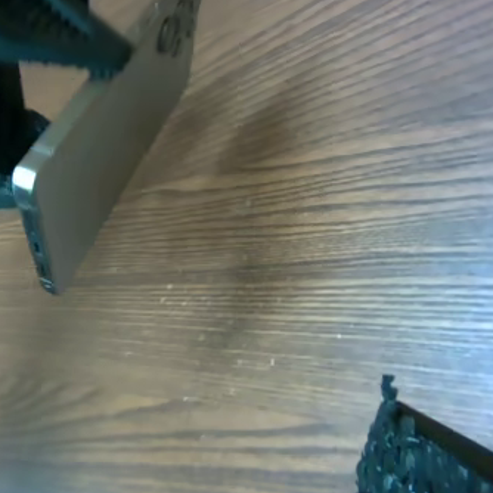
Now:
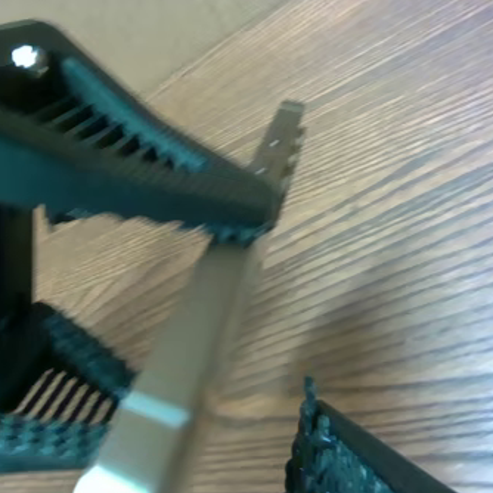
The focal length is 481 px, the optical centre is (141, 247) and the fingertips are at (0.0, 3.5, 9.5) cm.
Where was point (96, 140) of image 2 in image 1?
[34, 20]
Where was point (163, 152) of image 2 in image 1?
[72, 24]
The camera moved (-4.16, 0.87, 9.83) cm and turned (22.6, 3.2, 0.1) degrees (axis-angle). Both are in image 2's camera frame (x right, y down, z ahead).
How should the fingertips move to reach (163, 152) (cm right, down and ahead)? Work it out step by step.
Match in image 1: (72, 24)
Lens distortion: small
Without the rotation = (72, 24) rotated by (-22.6, -3.2, -0.1) degrees = (52, 227)
Parallax in x = 52 − 163 = -111 px
Pixels from centre = 52 − 141 = -89 px
Depth = (focal length × move right − pixels from centre × move ahead) ÷ parallax = (481 × (-4.16) − (-89) × 9.83) ÷ (-111) = (-2000.96 − (-874.87)) ÷ (-111) = -1126.09 ÷ (-111) = 10.1 cm
Right of the camera = (x − centre x) × depth ÷ focal length = (163 − 141) × 10.1 ÷ 481 = 0.5 cm
Down from the camera = (y − centre y) × depth ÷ focal length = (152 − 247) × 10.1 ÷ 481 = -2.0 cm
Offset = (right, down, depth) − fingertips = (0.5, -2.0, 10.1) − (0.0, 3.5, 9.5) = (0.5, -5.5, 0.6) cm
Between the fingers? no
